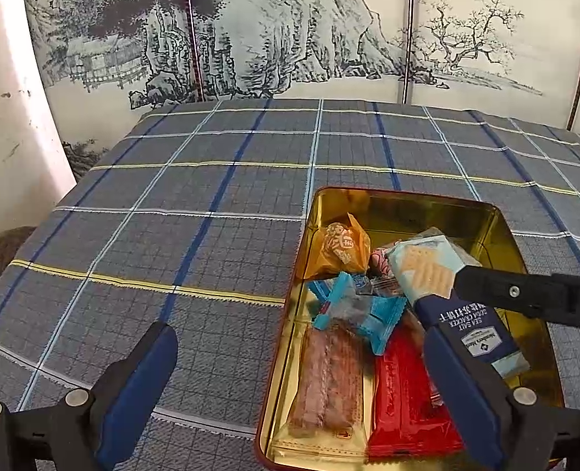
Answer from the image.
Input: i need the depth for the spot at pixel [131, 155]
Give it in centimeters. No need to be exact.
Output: Approximately 50 cm.
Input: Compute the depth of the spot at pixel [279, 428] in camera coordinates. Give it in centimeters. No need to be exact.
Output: The spot at pixel [279, 428] sits about 18 cm away.
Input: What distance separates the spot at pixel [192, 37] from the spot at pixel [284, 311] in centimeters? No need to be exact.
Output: Looks like 72 cm.
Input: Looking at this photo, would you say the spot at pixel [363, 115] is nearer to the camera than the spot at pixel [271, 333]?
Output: No
